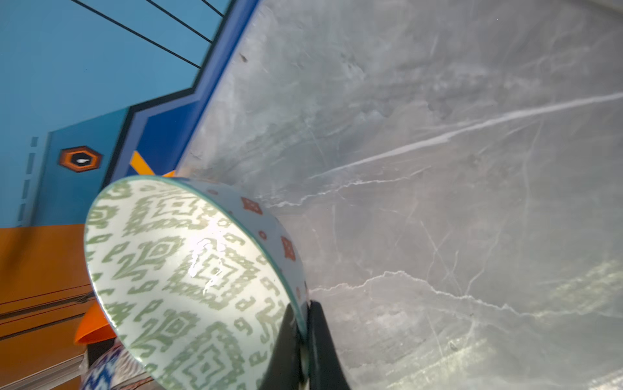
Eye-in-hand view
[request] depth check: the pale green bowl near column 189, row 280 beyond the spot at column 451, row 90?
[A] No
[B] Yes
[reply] A
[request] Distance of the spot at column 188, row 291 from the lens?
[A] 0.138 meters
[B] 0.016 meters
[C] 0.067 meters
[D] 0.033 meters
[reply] A
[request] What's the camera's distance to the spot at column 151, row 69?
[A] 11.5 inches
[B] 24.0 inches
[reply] A
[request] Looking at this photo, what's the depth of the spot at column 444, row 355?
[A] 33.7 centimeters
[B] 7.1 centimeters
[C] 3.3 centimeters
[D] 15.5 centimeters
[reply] D
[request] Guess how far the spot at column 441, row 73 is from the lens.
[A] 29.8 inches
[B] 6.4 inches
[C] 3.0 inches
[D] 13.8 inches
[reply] B
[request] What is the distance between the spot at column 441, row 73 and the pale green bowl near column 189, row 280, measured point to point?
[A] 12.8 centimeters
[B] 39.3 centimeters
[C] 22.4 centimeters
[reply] C
